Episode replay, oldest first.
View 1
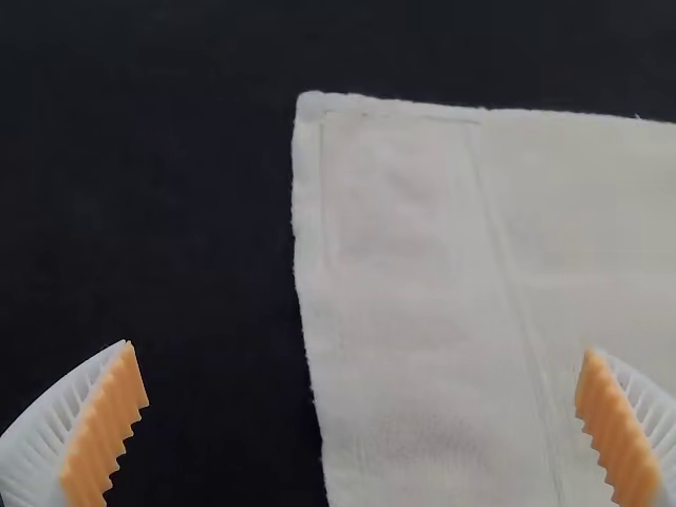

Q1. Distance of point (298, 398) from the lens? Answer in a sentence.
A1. The distance from the camera to point (298, 398) is 20.0 cm.

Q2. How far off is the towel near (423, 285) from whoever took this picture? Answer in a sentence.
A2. Seen from the camera, the towel near (423, 285) lies at a depth of 22.8 cm.

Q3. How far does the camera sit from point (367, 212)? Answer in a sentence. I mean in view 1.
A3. The distance from the camera to point (367, 212) is 24.0 cm.

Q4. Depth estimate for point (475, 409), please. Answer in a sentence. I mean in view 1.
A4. The distance between the camera and point (475, 409) comes out to 20.6 cm.

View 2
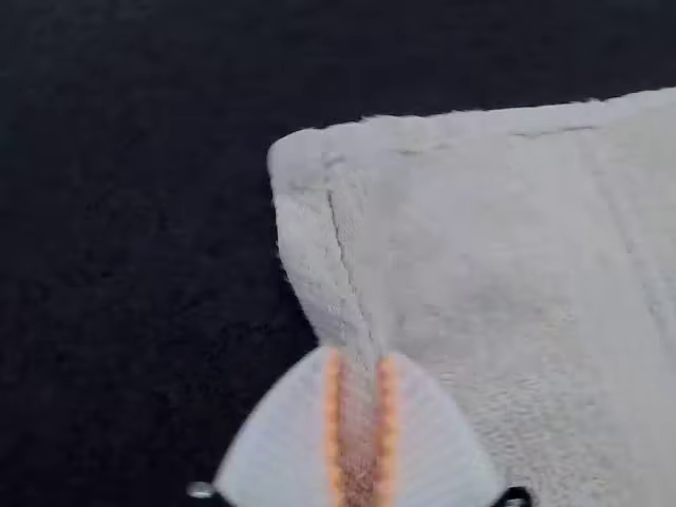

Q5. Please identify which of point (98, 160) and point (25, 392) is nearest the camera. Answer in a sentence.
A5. In the comparison between point (98, 160) and point (25, 392), the closer to the camera is point (25, 392).

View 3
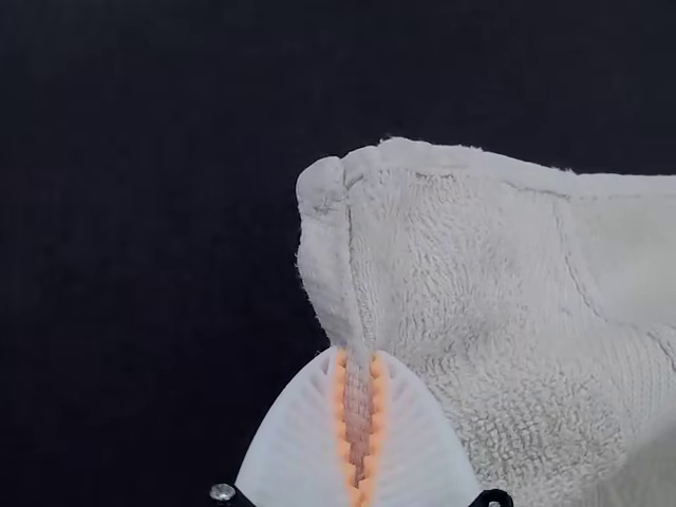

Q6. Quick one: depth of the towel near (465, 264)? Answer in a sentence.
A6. The photo places the towel near (465, 264) at a depth of 15.4 cm.

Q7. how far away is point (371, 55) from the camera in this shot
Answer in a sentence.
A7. From the lens, point (371, 55) is about 23.8 cm away.

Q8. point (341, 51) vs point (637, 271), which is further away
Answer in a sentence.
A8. From the camera's viewpoint, the farther of point (341, 51) and point (637, 271) is point (341, 51).

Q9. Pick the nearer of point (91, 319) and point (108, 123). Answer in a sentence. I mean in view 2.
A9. Out of point (91, 319) and point (108, 123), closest to the camera is point (91, 319).

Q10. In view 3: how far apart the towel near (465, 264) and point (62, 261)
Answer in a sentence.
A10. The real-world distance between the towel near (465, 264) and point (62, 261) is approximately 13.8 cm.

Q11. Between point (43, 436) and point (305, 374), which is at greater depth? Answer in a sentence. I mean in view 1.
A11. In terms of distance to the camera, between point (43, 436) and point (305, 374) the larger belongs to point (305, 374).

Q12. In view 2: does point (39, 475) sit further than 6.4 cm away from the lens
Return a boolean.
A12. true

